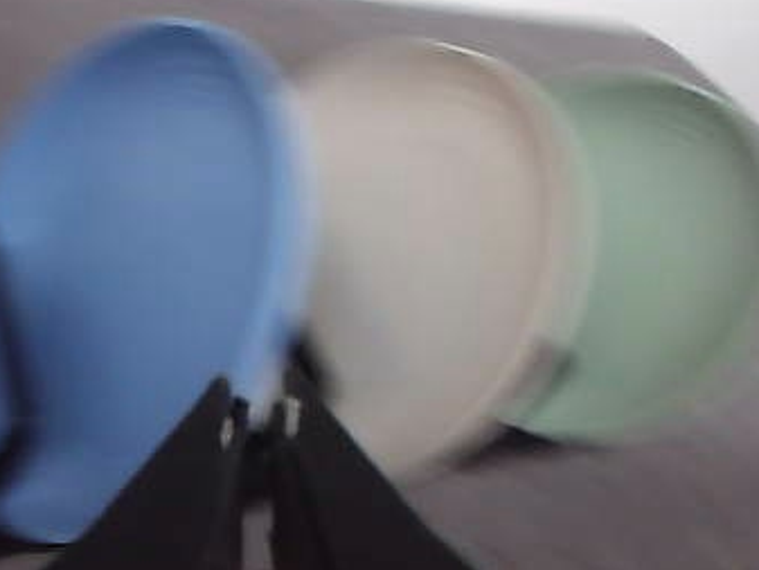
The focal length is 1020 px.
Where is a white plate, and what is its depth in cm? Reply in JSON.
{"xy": [449, 242], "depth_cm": 46.1}
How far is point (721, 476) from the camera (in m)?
0.600
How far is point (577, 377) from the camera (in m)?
0.528
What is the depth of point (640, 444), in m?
0.597
